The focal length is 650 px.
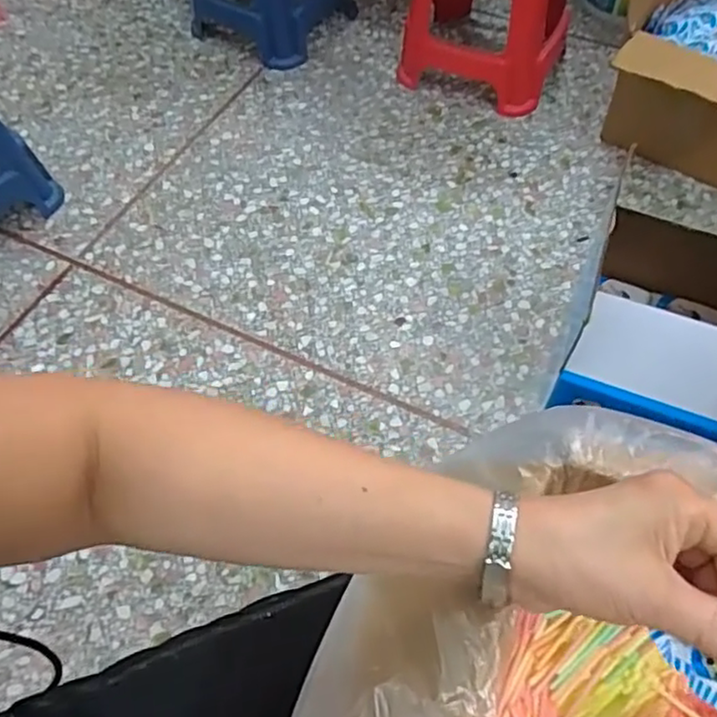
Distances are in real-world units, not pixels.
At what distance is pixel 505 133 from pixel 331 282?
0.61 m

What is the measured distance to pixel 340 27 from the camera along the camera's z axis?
177.6 cm

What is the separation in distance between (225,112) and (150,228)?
1.328ft

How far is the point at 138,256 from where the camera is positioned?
54.89 inches

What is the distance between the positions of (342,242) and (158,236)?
0.40m

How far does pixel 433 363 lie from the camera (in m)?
1.23

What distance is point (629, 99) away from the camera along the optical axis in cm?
144.7

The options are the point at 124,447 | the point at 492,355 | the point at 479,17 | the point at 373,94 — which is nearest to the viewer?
the point at 124,447

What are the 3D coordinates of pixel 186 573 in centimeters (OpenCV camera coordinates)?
(-26.6, 33.4, 103.7)

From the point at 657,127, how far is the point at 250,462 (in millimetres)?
1473

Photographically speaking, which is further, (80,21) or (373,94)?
(80,21)

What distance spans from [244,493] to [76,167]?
4.799 feet

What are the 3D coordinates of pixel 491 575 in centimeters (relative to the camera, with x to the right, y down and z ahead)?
(6.0, 9.7, 29.3)

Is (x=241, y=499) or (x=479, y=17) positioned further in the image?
(x=479, y=17)

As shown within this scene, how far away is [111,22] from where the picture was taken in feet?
6.02

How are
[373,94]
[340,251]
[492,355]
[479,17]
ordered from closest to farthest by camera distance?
1. [492,355]
2. [340,251]
3. [373,94]
4. [479,17]

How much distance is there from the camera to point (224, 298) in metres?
1.33

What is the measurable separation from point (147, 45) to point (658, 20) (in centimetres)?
130.9

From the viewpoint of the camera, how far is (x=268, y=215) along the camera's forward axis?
143.7cm

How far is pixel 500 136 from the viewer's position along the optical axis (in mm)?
1534

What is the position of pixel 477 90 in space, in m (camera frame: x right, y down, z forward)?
(0.306, -0.685, 1.613)

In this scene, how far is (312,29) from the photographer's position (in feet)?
5.74

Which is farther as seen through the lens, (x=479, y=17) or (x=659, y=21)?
(x=479, y=17)
